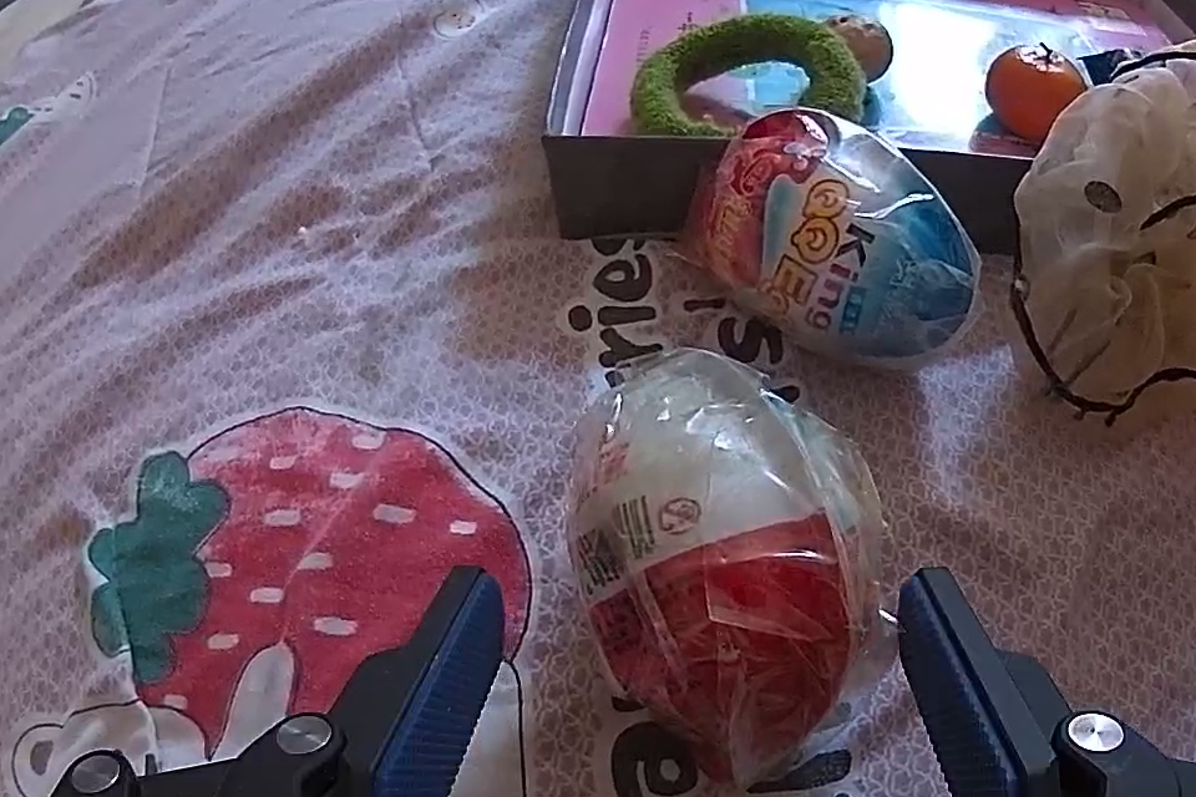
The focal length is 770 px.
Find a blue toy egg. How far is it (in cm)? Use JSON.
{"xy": [845, 249], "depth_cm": 15.7}
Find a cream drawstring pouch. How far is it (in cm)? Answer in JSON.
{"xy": [1145, 237], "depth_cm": 16.9}
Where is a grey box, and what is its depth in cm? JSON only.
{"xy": [622, 182], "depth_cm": 20.8}
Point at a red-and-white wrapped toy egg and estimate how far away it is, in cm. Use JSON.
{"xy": [720, 561], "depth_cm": 10.9}
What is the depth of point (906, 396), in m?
0.183
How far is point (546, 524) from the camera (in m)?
0.160
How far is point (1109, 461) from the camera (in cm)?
17.1
